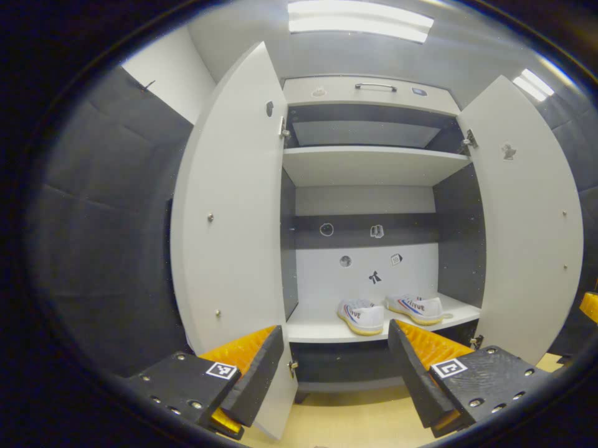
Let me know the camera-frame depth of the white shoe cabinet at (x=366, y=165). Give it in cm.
45.6 cm.
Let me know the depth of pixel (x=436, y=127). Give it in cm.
39.6 cm.
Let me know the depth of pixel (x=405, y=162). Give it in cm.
40.4 cm.
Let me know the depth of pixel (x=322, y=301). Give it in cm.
61.7 cm.
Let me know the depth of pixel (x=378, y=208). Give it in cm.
61.7 cm.
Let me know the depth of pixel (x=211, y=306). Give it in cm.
14.8 cm.
